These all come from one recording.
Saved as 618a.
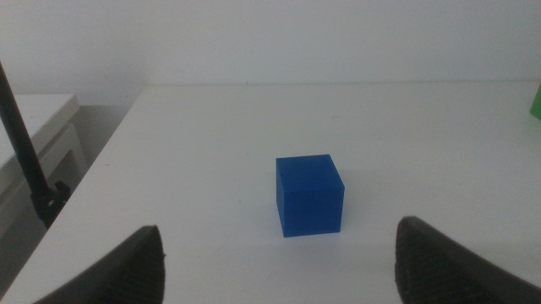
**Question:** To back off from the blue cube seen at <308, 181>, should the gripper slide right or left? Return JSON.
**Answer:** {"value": "left"}

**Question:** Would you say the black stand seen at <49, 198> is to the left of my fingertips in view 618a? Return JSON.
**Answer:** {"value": true}

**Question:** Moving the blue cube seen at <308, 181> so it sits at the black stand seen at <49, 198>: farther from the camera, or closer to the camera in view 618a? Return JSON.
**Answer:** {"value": "farther"}

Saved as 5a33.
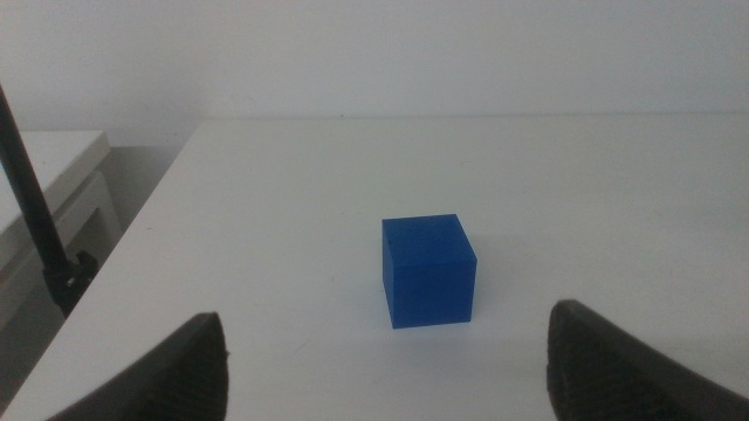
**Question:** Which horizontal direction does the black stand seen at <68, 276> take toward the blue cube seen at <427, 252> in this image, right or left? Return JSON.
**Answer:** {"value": "right"}

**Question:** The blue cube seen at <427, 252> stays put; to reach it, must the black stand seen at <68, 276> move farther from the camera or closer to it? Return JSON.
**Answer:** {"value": "closer"}

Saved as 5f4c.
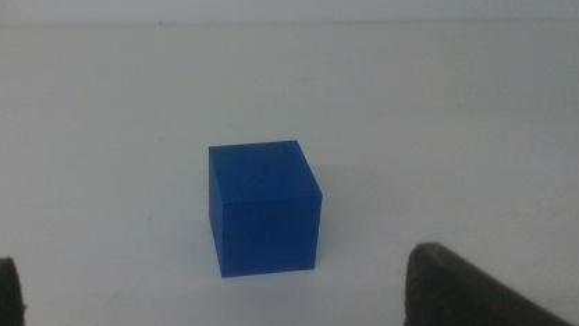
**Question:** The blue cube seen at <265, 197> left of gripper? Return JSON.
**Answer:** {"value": false}

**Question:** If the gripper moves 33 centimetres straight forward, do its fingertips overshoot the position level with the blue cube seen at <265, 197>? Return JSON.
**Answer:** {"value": true}

